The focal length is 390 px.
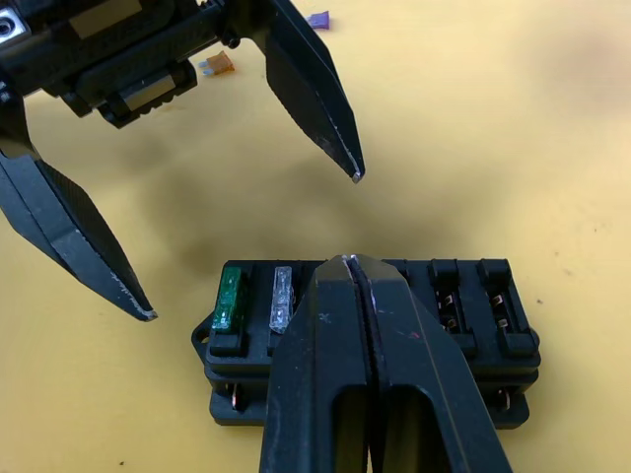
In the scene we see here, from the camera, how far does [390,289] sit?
0.246 ft

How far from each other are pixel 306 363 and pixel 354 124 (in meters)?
0.09

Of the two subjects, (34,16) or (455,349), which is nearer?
(455,349)

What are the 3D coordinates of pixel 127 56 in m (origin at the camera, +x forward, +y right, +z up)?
(0.122, -0.060, 0.056)

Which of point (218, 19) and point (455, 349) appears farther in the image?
point (218, 19)

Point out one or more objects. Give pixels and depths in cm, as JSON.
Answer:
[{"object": "purple fuse", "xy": [317, 19], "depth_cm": 25.3}, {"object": "orange fuse", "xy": [218, 65], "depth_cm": 21.8}]

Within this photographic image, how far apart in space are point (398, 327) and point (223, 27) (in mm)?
123

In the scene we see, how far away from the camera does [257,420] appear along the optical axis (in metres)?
0.11

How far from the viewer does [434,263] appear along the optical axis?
0.397 feet

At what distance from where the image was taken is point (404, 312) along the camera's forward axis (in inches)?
2.72

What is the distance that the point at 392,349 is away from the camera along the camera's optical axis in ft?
0.20

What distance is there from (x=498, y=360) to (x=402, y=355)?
2.37 inches

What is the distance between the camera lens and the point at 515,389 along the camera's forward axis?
0.11 meters

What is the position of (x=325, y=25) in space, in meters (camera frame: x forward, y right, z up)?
(0.250, 0.007, 0.135)

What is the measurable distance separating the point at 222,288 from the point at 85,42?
8.3 cm

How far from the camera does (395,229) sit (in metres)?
0.16

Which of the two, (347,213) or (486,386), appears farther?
(347,213)

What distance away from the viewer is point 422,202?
167 millimetres
